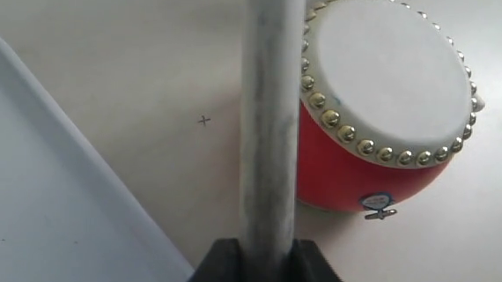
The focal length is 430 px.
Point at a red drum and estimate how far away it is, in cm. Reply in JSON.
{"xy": [380, 79], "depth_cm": 24.8}
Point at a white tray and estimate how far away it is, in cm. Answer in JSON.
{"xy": [55, 256], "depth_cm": 25.6}
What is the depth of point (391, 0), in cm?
28.4
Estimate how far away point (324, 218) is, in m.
0.319
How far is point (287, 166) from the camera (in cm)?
10.2
